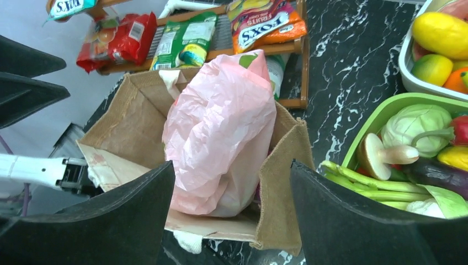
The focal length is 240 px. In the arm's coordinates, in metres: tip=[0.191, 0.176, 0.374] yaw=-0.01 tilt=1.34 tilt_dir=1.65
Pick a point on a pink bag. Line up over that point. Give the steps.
Pink bag: at (221, 116)
Spot straight below the gripper: (270, 198)
Gap right in the picture ≈ -0.028 m
Gap up in the picture ≈ 0.067 m
Picture right, in the arm's axes = (cos(yaw), sin(yaw)) = (cos(-0.01), sin(-0.01)) = (1.000, -0.010)
Picture up, in the arm's axes = (-sin(yaw), cos(yaw)) = (0.010, 1.000)
Move = gap right × picture right + gap up × picture up = -0.028 × (1.000, -0.010) + 0.067 × (0.010, 1.000) = (-0.027, 0.067) m
Target = tip + move = (0.191, 0.176) + (-0.027, 0.067) = (0.164, 0.243) m
Length of the move = √((-0.027)² + 0.067²) = 0.072 m
Already lined up (within 0.02 m)? 0.072 ≥ 0.02, so no
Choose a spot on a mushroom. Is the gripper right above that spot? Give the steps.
Mushroom: at (376, 157)
Spot straight below the gripper: (270, 198)
Gap right in the picture ≈ 0.141 m
Gap up in the picture ≈ 0.083 m
Picture right, in the arm's axes = (cos(yaw), sin(yaw)) = (cos(-0.01), sin(-0.01)) = (1.000, -0.010)
Picture up, in the arm's axes = (-sin(yaw), cos(yaw)) = (0.010, 1.000)
Move = gap right × picture right + gap up × picture up = 0.141 × (1.000, -0.010) + 0.083 × (0.010, 1.000) = (0.142, 0.082) m
Target = tip + move = (0.191, 0.176) + (0.142, 0.082) = (0.333, 0.258) m
Length of the move = √(0.142² + 0.082²) = 0.164 m
Lined up (within 0.02 m)? 0.164 ≥ 0.02, so no
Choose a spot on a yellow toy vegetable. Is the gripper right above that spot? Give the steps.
Yellow toy vegetable: at (452, 157)
Spot straight below the gripper: (270, 198)
Gap right in the picture ≈ 0.245 m
Gap up in the picture ≈ 0.075 m
Picture right, in the arm's axes = (cos(yaw), sin(yaw)) = (cos(-0.01), sin(-0.01)) = (1.000, -0.010)
Picture up, in the arm's axes = (-sin(yaw), cos(yaw)) = (0.010, 1.000)
Move = gap right × picture right + gap up × picture up = 0.245 × (1.000, -0.010) + 0.075 × (0.010, 1.000) = (0.246, 0.073) m
Target = tip + move = (0.191, 0.176) + (0.246, 0.073) = (0.437, 0.249) m
Length of the move = √(0.246² + 0.073²) = 0.257 m
Lined up (within 0.02 m)? 0.257 ≥ 0.02, so no
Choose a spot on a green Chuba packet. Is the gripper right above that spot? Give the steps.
Green Chuba packet: at (182, 49)
Spot straight below the gripper: (270, 198)
Gap right in the picture ≈ -0.164 m
Gap up in the picture ≈ 0.312 m
Picture right, in the arm's axes = (cos(yaw), sin(yaw)) = (cos(-0.01), sin(-0.01)) = (1.000, -0.010)
Picture up, in the arm's axes = (-sin(yaw), cos(yaw)) = (0.010, 1.000)
Move = gap right × picture right + gap up × picture up = -0.164 × (1.000, -0.010) + 0.312 × (0.010, 1.000) = (-0.161, 0.314) m
Target = tip + move = (0.191, 0.176) + (-0.161, 0.314) = (0.030, 0.490) m
Length of the move = √((-0.161)² + 0.314²) = 0.353 m
Lined up (within 0.02 m)? 0.353 ≥ 0.02, so no
